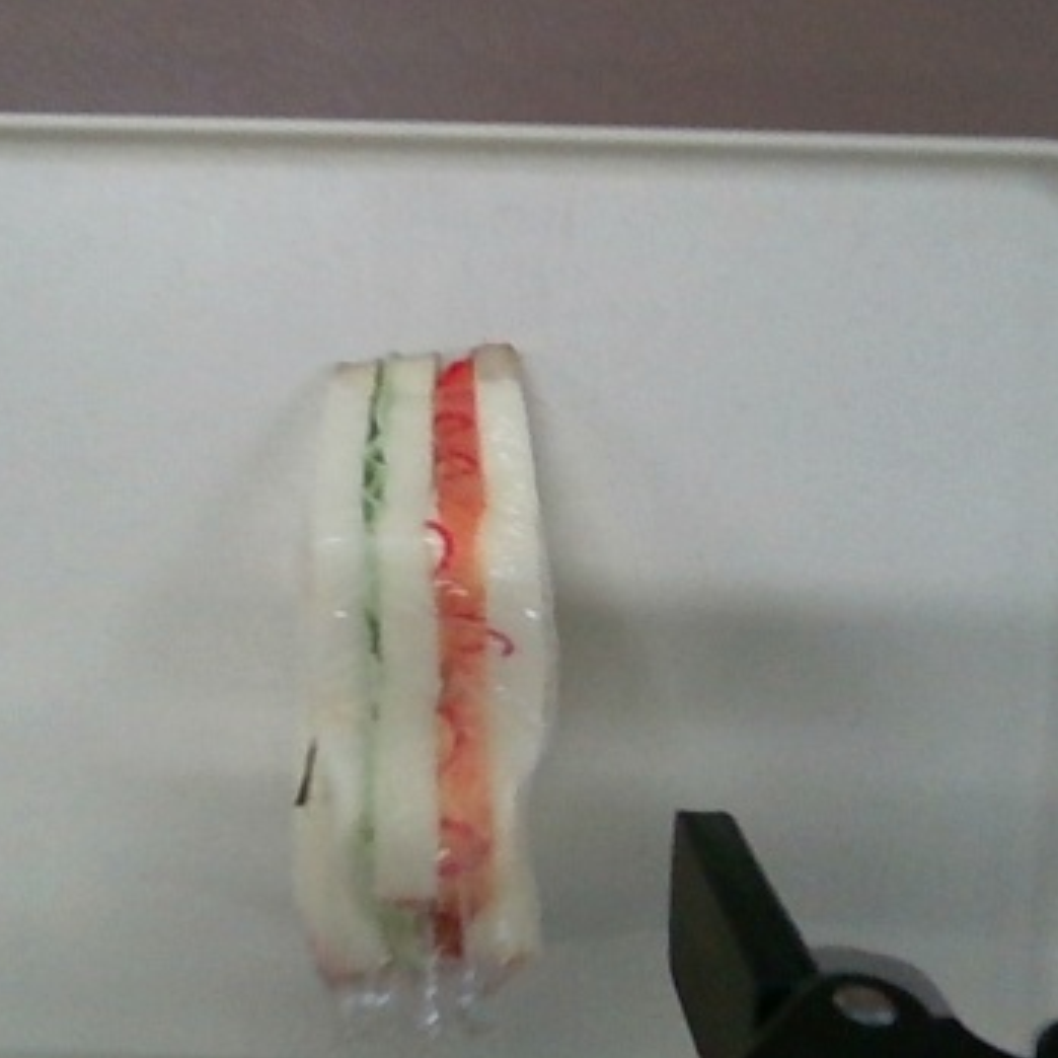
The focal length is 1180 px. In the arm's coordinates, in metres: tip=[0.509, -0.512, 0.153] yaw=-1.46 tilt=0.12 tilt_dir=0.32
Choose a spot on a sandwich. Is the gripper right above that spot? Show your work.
Sandwich: at (427, 655)
Where the gripper would land: (365, 707)
Error right in the picture ≈ 0.012 m
Error up in the picture ≈ 0.009 m
Picture right, in the arm's axes = (cos(yaw), sin(yaw)) = (cos(-1.46), sin(-1.46)) = (0.111, -0.994)
Picture up, in the arm's axes = (-sin(yaw), cos(yaw)) = (0.994, 0.111)
Move = error right × picture right + error up × picture up = 0.012 × (0.111, -0.994) + 0.009 × (0.994, 0.111) = (0.010, -0.011) m
New position = tip + move = (0.509, -0.512) + (0.010, -0.011) = (0.519, -0.523) m
Distance to move = √(0.010² + (-0.011)²) = 0.015 m
Lined up (within 0.02 m)? 0.015 < 0.02, so yes
